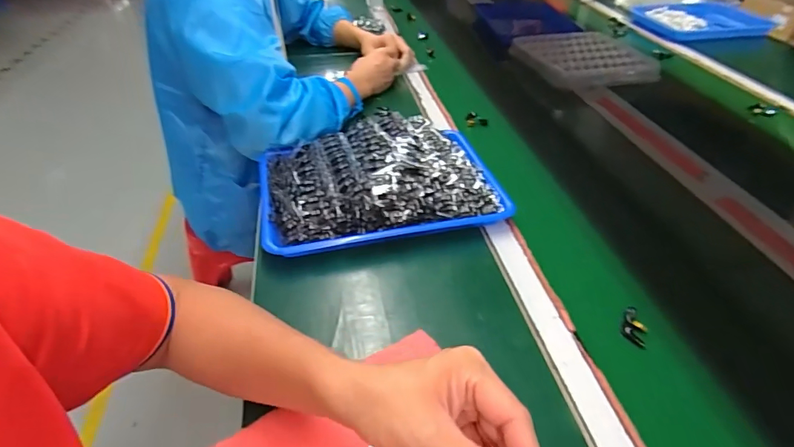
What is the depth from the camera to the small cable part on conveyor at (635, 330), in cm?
49.3
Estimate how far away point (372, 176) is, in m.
0.603
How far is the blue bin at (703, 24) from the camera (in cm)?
128.3
